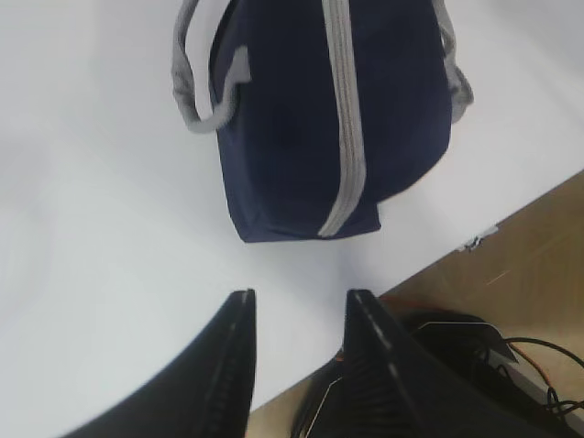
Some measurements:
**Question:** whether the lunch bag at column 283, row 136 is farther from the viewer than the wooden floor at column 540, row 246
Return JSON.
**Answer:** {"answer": false}

